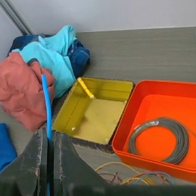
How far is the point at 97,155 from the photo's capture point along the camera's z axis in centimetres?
67.1

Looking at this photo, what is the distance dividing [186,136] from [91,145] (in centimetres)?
19.9

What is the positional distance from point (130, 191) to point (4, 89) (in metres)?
0.771

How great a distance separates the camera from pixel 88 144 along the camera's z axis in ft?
2.188

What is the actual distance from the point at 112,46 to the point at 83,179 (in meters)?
0.809

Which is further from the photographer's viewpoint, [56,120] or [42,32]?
[42,32]

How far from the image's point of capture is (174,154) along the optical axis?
1.963 feet

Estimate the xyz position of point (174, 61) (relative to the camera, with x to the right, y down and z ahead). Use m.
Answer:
(0.184, -0.089, 0.749)

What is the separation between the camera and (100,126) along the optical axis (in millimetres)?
723

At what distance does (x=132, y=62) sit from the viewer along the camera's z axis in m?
0.803

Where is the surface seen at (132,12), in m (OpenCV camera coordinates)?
(0.092, -0.237, 0.829)

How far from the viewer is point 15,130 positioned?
0.825 meters

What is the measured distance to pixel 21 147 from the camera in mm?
778

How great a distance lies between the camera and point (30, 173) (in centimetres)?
8.6

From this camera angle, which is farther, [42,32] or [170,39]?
[42,32]

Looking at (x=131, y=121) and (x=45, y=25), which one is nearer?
(x=131, y=121)
